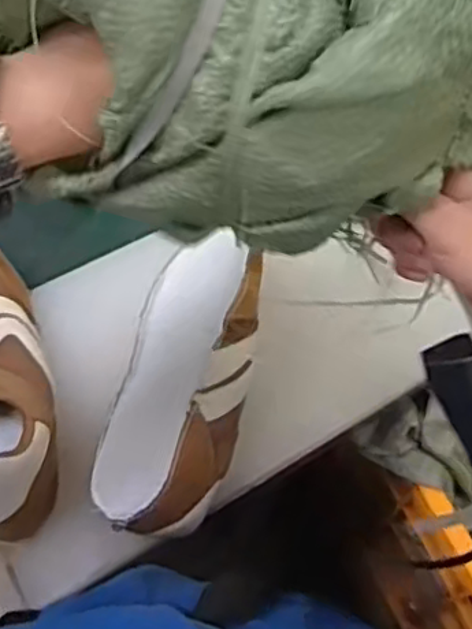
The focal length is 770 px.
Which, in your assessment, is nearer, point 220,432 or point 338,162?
point 338,162

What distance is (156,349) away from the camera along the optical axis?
2.064 feet

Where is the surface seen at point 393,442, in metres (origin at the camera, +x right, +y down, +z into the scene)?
(0.148, 0.116, 0.741)

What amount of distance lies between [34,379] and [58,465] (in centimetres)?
6.8

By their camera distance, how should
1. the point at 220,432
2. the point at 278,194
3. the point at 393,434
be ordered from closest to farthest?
the point at 278,194, the point at 220,432, the point at 393,434

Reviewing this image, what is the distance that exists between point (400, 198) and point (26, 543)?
1.383ft

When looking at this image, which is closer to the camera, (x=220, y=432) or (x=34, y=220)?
(x=220, y=432)

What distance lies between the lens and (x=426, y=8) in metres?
0.277

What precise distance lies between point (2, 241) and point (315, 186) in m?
0.502

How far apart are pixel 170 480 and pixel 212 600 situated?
93 mm

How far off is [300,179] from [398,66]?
2.44 inches

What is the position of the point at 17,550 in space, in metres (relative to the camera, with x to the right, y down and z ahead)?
(-0.160, 0.170, 0.611)

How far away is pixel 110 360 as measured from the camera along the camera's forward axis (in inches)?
25.24

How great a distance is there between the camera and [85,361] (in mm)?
653

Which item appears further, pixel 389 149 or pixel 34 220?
pixel 34 220

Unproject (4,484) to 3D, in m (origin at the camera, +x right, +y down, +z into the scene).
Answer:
(-0.157, 0.113, 0.560)

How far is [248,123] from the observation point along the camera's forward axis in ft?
0.974

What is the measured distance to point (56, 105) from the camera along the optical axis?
1.068 feet

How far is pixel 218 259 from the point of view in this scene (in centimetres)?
65.9

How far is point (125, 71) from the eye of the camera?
287mm

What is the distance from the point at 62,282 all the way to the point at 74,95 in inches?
15.98

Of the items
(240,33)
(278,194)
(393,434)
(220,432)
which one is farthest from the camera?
(393,434)

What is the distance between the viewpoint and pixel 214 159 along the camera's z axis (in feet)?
1.034
